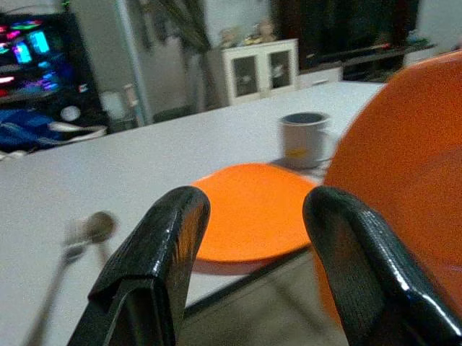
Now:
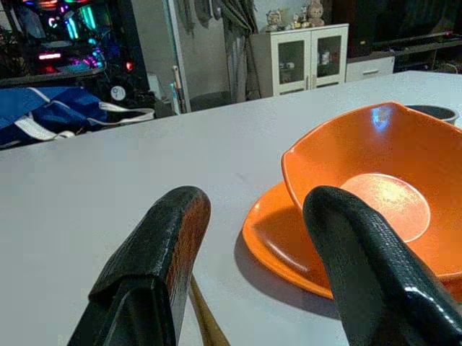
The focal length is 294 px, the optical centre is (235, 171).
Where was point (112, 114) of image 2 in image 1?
[64, 134]
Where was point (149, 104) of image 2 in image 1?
[103, 122]
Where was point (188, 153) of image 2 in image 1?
[129, 164]
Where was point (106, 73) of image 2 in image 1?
[58, 94]
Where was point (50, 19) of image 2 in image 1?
[2, 44]
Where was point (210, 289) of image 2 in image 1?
hidden
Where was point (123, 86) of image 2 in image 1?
[78, 105]
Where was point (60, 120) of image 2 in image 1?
[12, 140]
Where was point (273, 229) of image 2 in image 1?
hidden
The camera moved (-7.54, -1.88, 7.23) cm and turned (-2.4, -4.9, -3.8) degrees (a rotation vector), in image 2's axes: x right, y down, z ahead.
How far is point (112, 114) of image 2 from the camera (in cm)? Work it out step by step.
In image 1: (64, 134)
Lens distortion: small
Corrected for the turn = (64, 134) rotated by (2.4, 4.9, 3.8) degrees = (98, 113)
Parallax in x = 98 − 112 = -14 px
Pixels from centre = 98 − 235 = -137 px
Depth = (focal length × move right − pixels from centre × move ahead) ÷ parallax = (294 × (-7.54) − (-137) × 7.23) ÷ (-14) = (-2216.76 − (-990.51)) ÷ (-14) = -1226.25 ÷ (-14) = 87.6 cm
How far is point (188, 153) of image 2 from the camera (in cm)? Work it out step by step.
In image 1: (129, 164)
Lens distortion: small
Corrected for the turn = (129, 164) rotated by (2.4, 4.9, 3.8) degrees = (157, 146)
Parallax in x = 157 − 188 = -31 px
Pixels from centre = 157 − 235 = -78 px
Depth = (focal length × move right − pixels from centre × move ahead) ÷ parallax = (294 × (-7.54) − (-78) × 7.23) ÷ (-31) = (-2216.76 − (-563.94)) ÷ (-31) = -1652.82 ÷ (-31) = 53.3 cm
